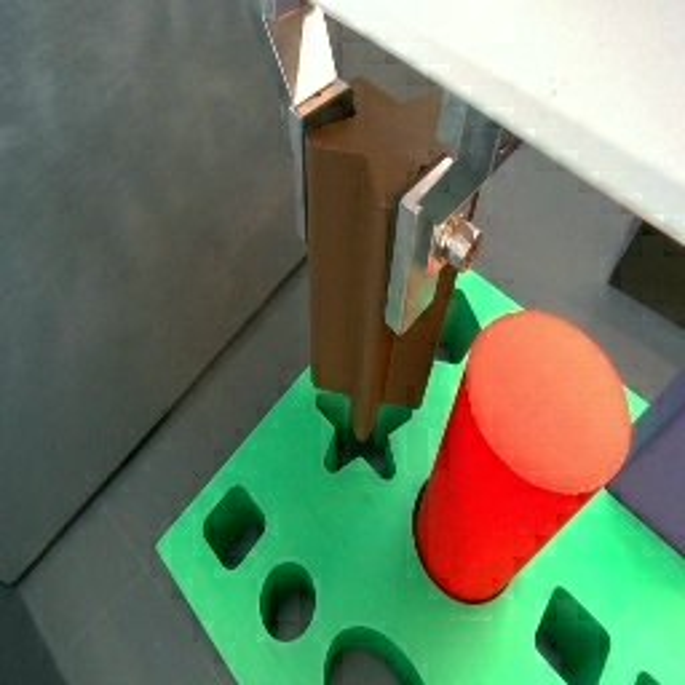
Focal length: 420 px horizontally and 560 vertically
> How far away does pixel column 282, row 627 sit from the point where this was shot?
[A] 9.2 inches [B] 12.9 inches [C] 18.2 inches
[A] 9.2 inches
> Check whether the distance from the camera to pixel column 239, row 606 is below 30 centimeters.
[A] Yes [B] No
[A] Yes
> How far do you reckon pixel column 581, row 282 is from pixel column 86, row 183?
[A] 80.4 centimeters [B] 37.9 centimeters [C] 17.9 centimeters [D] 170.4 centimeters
[B] 37.9 centimeters
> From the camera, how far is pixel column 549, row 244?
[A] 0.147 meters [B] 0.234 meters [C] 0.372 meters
[C] 0.372 meters
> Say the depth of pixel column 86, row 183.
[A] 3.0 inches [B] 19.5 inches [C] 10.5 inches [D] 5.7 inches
[C] 10.5 inches
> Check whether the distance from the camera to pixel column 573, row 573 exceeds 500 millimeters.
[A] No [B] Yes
[A] No
